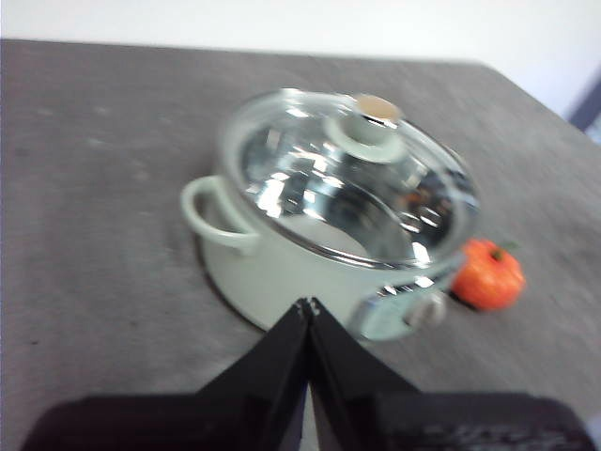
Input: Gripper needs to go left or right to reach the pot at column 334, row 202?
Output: right
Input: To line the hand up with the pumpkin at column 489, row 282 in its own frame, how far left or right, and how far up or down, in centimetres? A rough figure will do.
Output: 20 centimetres to the right / 15 centimetres down
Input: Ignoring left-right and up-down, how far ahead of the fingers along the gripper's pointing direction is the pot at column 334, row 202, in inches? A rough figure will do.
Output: approx. 14 inches
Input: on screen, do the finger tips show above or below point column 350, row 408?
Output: above
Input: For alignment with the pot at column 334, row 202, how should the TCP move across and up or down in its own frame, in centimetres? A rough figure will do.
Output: 3 centimetres to the right / 8 centimetres down
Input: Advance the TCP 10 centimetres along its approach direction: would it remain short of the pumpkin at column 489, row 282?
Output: yes
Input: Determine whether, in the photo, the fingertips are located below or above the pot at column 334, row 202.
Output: below
